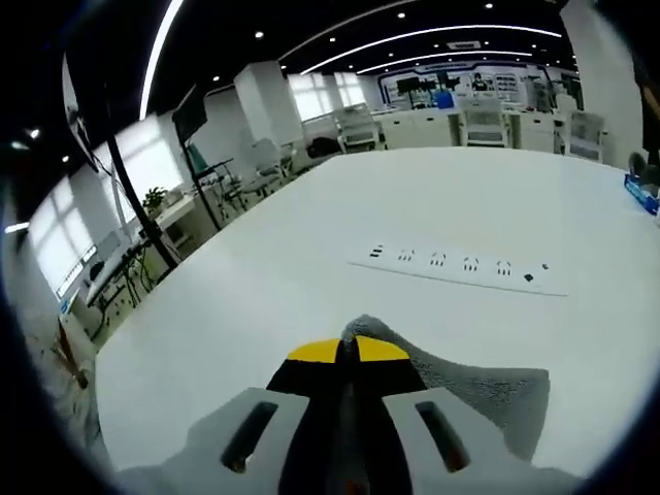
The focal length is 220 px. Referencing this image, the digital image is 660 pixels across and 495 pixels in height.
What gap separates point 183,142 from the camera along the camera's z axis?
1.293 m

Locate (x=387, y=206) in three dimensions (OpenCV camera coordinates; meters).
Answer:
(0.086, -0.064, 0.401)

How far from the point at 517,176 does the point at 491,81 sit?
6135 mm

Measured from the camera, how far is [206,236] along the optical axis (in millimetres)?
2791

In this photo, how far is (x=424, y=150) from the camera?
68.2 cm

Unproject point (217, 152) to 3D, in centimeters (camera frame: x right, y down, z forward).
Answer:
(-265.1, -188.9, 384.7)

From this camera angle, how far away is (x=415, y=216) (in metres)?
0.347

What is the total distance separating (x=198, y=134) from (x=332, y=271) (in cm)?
492.6

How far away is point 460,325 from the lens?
17.0cm

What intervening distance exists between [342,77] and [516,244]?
737.0cm

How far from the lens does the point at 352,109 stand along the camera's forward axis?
2.353 m

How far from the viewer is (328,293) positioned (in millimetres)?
259

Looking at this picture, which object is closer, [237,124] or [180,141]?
[180,141]

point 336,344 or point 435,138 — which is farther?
point 435,138

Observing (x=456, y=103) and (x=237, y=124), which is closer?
(x=456, y=103)

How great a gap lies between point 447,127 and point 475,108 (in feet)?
1.364

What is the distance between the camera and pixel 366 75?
5648 millimetres

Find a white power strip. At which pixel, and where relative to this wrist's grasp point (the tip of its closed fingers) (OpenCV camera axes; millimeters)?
(460,266), offset (128, -25, 101)
